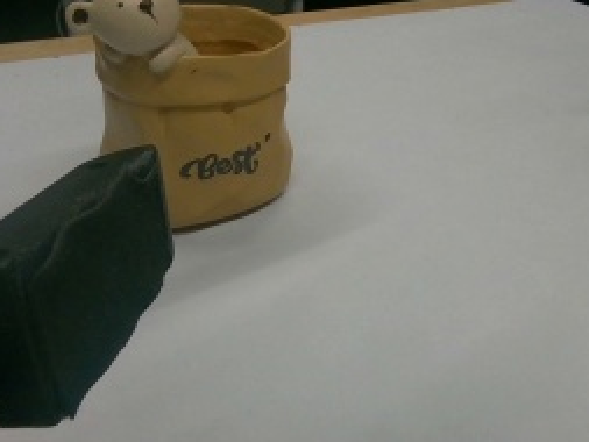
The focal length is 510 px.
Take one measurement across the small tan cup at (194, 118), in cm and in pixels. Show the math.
Physical span ≈ 10.0 cm
Opposite edges: (192, 5), (196, 224)
Span in the image = √((196 − 192)² + (224 − 5)²) = 219 px
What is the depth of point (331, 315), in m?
0.187
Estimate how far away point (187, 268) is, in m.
0.199
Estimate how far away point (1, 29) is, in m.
1.696
